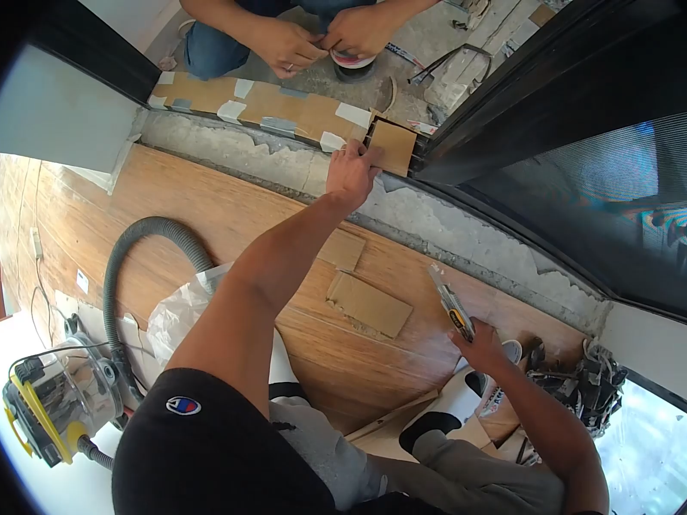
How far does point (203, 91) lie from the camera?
46.6 centimetres

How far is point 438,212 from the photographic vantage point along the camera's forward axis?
54.3 cm

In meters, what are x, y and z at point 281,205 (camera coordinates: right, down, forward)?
(-0.119, -0.099, 0.491)

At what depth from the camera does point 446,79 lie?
500mm

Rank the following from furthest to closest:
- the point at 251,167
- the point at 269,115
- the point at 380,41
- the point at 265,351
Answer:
the point at 251,167
the point at 269,115
the point at 380,41
the point at 265,351

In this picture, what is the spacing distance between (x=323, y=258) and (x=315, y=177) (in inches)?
6.88

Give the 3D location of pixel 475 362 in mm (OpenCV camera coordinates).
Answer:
(222, 180, 382)

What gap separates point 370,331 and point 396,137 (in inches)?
15.48

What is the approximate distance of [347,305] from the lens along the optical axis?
20.08 inches

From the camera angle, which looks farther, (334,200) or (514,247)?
(514,247)

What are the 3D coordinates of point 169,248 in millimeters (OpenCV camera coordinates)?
(-409, -24, 520)

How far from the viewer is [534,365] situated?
51.1 cm

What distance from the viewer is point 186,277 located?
20.98 inches

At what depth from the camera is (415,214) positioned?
542 millimetres

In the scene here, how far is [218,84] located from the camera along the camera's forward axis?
0.465 m

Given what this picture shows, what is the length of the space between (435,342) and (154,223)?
0.670 m

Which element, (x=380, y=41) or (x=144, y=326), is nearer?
(x=380, y=41)

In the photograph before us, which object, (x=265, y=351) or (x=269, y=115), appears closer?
(x=265, y=351)

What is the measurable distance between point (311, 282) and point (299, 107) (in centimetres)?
36.0

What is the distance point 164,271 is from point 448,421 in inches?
29.39

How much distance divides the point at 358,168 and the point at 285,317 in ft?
1.044

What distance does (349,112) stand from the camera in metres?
0.474

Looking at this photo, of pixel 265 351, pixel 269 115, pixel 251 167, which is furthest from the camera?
pixel 251 167
